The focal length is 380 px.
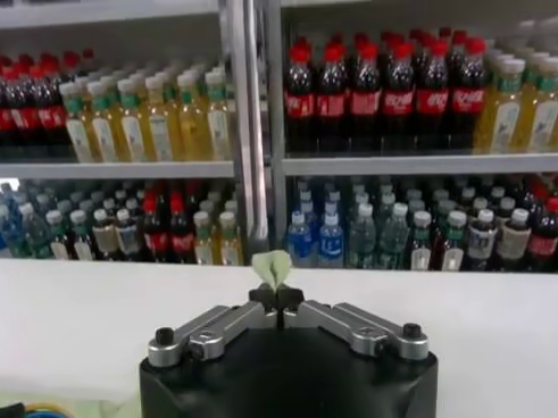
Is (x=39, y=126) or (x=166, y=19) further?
(x=166, y=19)

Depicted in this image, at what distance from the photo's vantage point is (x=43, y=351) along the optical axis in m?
0.30

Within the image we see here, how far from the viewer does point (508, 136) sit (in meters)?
0.82

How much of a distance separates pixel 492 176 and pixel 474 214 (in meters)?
0.20

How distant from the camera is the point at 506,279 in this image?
0.35m

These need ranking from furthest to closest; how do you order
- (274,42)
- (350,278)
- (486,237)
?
(486,237) → (274,42) → (350,278)

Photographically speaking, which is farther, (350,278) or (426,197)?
(426,197)

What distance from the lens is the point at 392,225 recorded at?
2.993 feet

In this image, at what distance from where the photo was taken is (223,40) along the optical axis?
2.267ft

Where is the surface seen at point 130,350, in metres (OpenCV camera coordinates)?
(-0.119, 0.113, 0.293)

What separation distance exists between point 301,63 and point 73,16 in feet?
1.66

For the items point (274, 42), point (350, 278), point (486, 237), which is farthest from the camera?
point (486, 237)

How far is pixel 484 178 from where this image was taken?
106.6 centimetres

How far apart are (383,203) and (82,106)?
0.78 m

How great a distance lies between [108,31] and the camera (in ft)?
3.67

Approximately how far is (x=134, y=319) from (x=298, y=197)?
0.80 metres

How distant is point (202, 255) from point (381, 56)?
0.65 m

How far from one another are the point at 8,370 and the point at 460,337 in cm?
35.0

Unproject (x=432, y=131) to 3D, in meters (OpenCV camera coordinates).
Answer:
(0.336, -0.171, 0.838)

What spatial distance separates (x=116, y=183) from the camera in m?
1.20

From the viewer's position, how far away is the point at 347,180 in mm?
1091

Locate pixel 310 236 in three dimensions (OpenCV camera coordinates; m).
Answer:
(0.080, 0.071, 0.967)

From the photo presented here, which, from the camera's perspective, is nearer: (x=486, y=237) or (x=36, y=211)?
(x=486, y=237)
